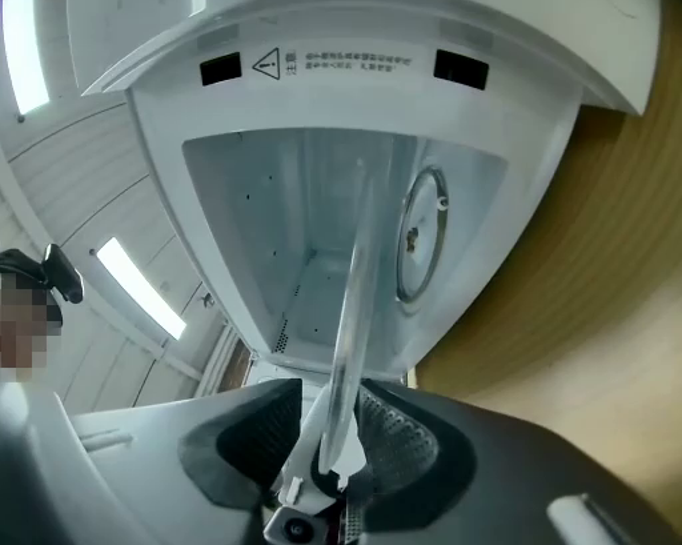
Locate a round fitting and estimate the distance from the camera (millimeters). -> x=424, y=236, 220 mm
